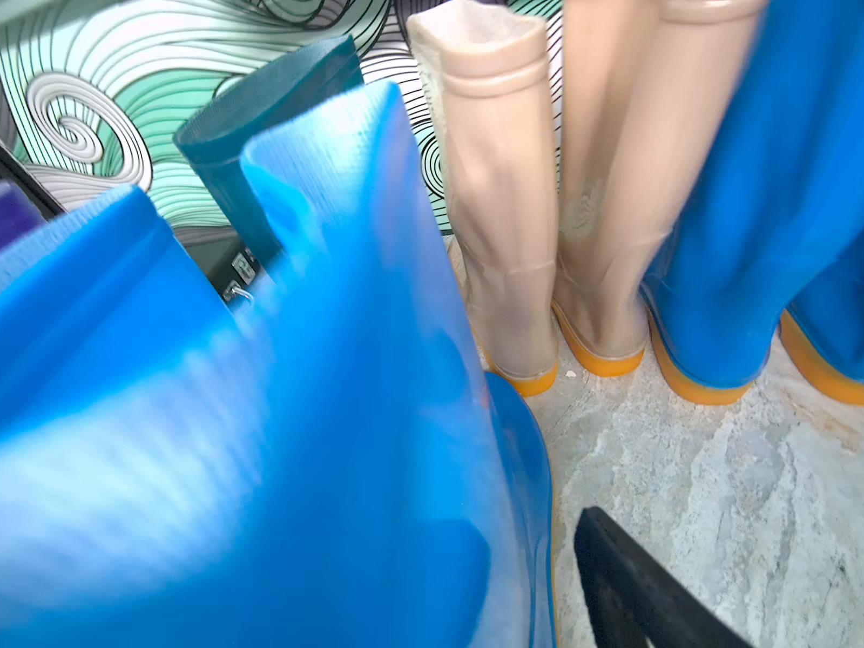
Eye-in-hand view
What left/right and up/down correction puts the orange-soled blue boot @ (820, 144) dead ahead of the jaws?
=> Shift it 17 cm right and 8 cm up.
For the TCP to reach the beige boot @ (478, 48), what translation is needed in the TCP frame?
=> Move the gripper 3 cm right, 12 cm up and 13 cm forward.
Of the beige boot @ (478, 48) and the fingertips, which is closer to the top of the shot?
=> The beige boot @ (478, 48) is closer to the top edge than the fingertips.
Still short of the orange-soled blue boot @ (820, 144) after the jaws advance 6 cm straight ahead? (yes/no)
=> yes
